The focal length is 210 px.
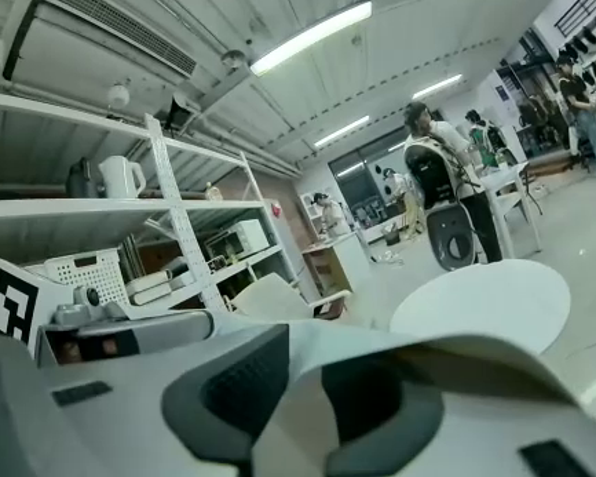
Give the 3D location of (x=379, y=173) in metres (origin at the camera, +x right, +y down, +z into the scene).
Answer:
(1.917, -1.533, 4.519)

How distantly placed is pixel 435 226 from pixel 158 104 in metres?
2.423

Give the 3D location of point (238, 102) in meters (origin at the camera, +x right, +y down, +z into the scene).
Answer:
(-0.782, -1.739, 2.310)

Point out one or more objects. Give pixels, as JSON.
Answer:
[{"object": "cloth", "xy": [471, 359]}]

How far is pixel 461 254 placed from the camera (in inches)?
45.17

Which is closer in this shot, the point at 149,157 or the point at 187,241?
the point at 187,241

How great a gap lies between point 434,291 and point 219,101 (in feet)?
8.028

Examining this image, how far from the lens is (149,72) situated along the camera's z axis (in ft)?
3.544

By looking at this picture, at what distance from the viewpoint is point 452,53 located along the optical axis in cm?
238.4

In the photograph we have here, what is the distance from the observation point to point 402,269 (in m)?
2.631

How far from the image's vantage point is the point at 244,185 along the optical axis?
3179 mm

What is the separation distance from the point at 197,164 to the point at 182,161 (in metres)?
0.151

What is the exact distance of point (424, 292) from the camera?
65.1 centimetres

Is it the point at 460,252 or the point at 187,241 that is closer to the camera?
the point at 187,241

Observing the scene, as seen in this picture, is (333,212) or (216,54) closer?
(216,54)

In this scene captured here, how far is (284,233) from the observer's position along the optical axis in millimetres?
2147

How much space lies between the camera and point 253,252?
153.3cm

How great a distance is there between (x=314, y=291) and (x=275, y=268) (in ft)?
1.957
